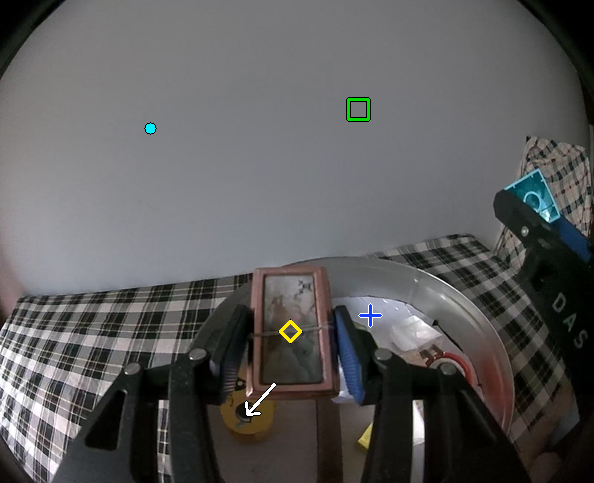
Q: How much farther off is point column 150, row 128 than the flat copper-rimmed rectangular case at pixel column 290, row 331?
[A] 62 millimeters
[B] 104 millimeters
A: B
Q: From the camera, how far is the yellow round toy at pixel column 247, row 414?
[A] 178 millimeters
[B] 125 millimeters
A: B
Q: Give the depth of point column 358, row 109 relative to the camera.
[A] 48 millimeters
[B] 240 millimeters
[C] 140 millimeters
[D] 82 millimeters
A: B
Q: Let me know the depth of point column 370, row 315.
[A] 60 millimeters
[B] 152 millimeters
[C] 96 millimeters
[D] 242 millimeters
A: D
